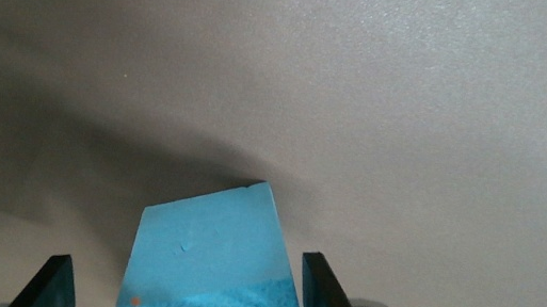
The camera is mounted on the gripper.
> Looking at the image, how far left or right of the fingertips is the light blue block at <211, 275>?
right by 0.009m
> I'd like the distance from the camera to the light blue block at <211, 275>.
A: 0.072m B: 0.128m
B
